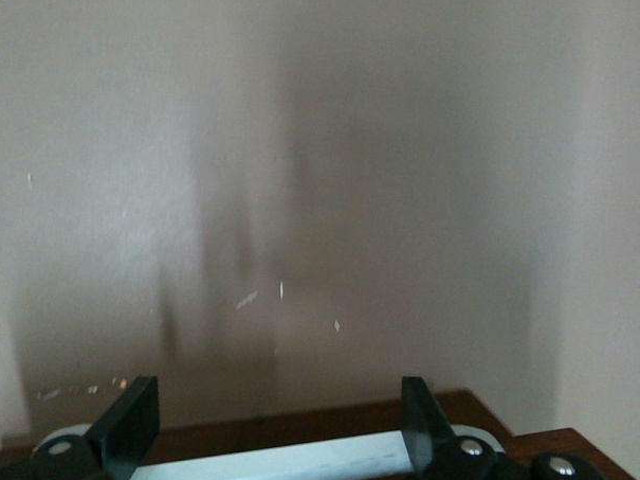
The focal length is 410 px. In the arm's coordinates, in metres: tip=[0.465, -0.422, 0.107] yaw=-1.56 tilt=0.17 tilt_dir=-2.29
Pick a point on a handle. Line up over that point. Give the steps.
Handle: at (280, 463)
Going straight down, the gripper lands at: (268, 291)
Error right in the picture ≈ 0.000 m
Error up in the picture ≈ -0.022 m
Picture right, in the arm's axes = (cos(yaw), sin(yaw)) = (cos(-1.56), sin(-1.56)) = (0.011, -1.000)
Picture up, in the arm's axes = (-sin(yaw), cos(yaw)) = (1.000, 0.011)
Move = error right × picture right + error up × picture up = 0.000 × (0.011, -1.000) + (-0.022) × (1.000, 0.011) = (-0.022, 0.000) m
New position = tip + move = (0.465, -0.422) + (-0.022, 0.000) = (0.443, -0.422) m
Distance to move = √((-0.022)² + 0.000²) = 0.022 m
Already lined up (within 0.02 m)? 0.022 ≥ 0.02, so no
